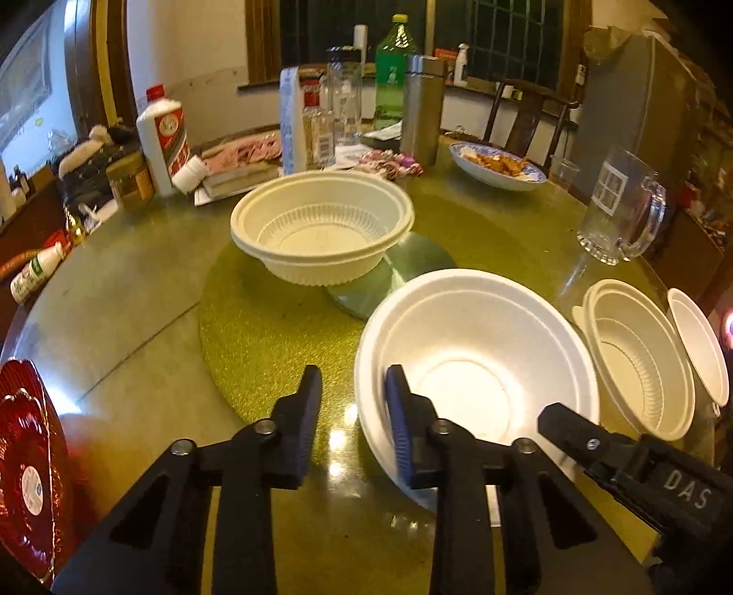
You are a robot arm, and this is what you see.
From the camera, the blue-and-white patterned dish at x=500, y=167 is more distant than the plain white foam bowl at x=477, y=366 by 24 centimetres.
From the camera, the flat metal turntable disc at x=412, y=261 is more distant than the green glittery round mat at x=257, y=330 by 5 centimetres.
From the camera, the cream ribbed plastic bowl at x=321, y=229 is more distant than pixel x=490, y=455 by 20 centimetres.
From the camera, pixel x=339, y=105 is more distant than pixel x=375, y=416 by 33 centimetres.
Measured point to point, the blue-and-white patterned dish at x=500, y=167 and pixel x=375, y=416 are 47 centimetres apart.
